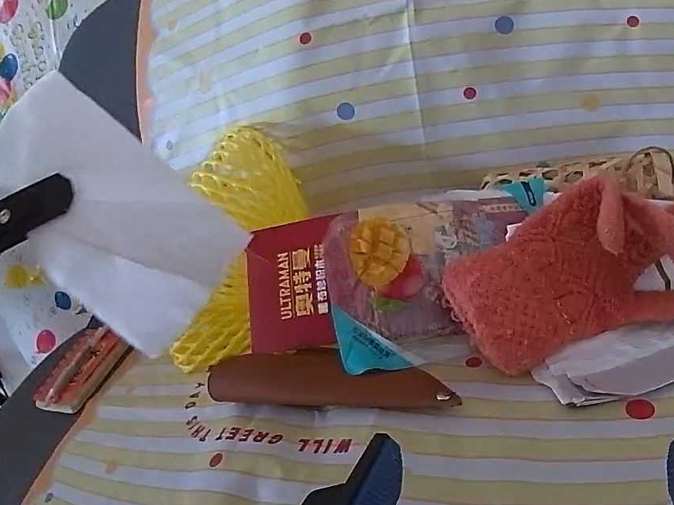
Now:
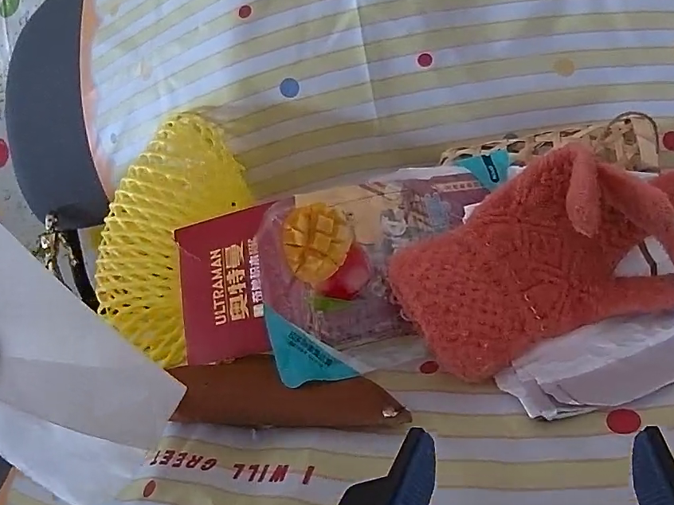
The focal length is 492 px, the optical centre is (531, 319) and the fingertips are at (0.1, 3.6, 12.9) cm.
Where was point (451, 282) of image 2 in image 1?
[498, 289]
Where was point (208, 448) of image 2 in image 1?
[273, 426]
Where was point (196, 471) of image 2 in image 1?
[263, 444]
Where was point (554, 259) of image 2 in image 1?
[582, 273]
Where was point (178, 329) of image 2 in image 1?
[240, 323]
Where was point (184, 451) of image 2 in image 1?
[250, 428]
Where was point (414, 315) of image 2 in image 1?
[466, 315]
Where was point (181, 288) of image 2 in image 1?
[247, 286]
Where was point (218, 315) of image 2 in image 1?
[284, 310]
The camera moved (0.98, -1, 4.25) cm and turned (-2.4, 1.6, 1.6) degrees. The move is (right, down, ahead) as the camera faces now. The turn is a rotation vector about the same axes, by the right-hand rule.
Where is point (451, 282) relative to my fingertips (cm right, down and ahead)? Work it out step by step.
Same point in image 1: (498, 289)
Lens distortion: small
Corrected for the turn = (498, 289) rotated by (2.4, -1.6, -1.6) degrees = (483, 269)
Shift in x = 483 - 451 = 32 px
Pixels from centre = 483 - 531 = -48 px
Depth = (focal length × move right - pixels from centre × move ahead) / shift = (492 × 0.98 - (-48) × 4.25) / 32 = (482.16 - (-204)) / 32 = 686.16 / 32 = 21.4 cm
Right of the camera = (x - centre x) × depth / focal length = (451 - 531) × 21.4 / 492 = -3.5 cm
Down from the camera = (y - centre y) × depth / focal length = (282 - 319) × 21.4 / 492 = -1.6 cm
Offset = (right, down, depth) - fingertips = (-3.5, -1.6, 21.4) - (0.1, 3.6, 12.9) = (-3.6, -5.2, 8.5) cm
Between the fingers? no
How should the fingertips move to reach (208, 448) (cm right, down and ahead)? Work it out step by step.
Same point in image 1: (273, 426)
Lens distortion: too large to triangulate
Depth ≈ 19.5 cm
Right of the camera ≈ -15.7 cm
Down from the camera ≈ 6.3 cm
Offset = (right, down, depth) - fingertips = (-15.7, 6.3, 19.5) - (0.1, 3.6, 12.9) = (-15.8, 2.7, 6.6) cm
Between the fingers? no
